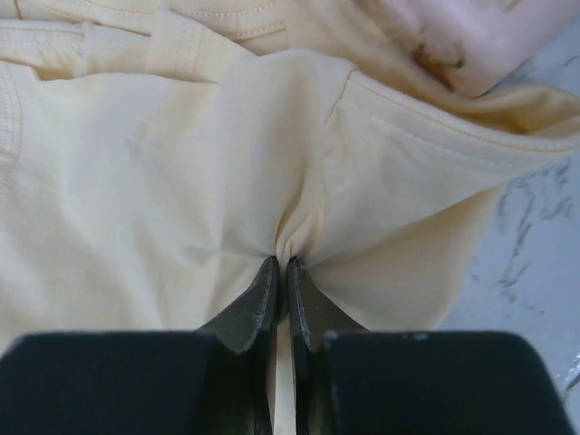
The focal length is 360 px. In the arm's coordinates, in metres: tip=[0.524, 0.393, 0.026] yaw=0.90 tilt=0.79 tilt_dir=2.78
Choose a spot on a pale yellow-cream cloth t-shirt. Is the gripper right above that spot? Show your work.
Pale yellow-cream cloth t-shirt: at (174, 156)
Where the gripper would land: (283, 267)
Gap right in the image ≈ -0.044 m
Gap up in the image ≈ 0.046 m
Image right, in the arm's axes = (cos(yaw), sin(yaw)) = (cos(0.90), sin(0.90)) = (0.622, 0.783)
Image up, in the arm's axes = (-sin(yaw), cos(yaw)) = (-0.783, 0.622)
Move = gap right · image right + gap up · image up = -0.044 · (0.622, 0.783) + 0.046 · (-0.783, 0.622) = (-0.063, -0.006) m
Goal = tip + move = (0.524, 0.393) + (-0.063, -0.006) = (0.461, 0.387) m
Length of the move = √((-0.063)² + (-0.006)²) = 0.063 m
Lined up (within 0.02 m)? 0.063 ≥ 0.02, so no
